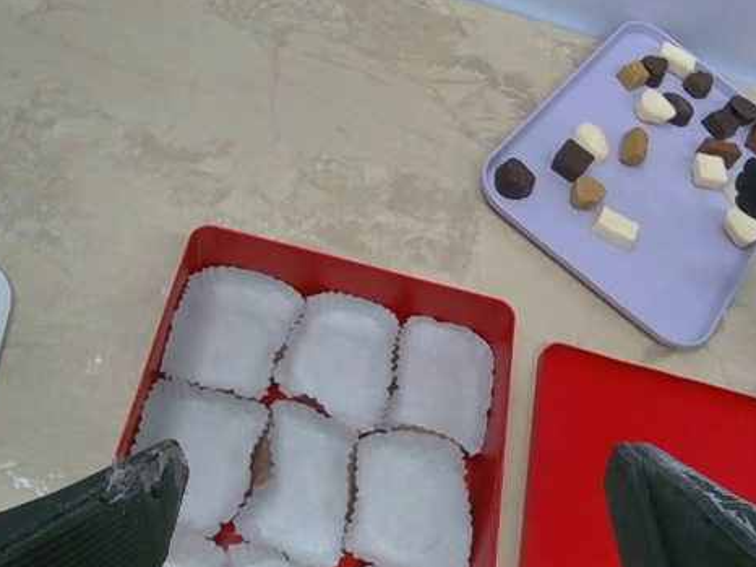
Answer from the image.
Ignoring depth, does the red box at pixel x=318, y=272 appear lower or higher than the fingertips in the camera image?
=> higher
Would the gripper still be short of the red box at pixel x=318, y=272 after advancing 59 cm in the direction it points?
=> no
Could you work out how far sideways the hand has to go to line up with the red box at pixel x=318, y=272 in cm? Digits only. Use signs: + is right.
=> -7.1
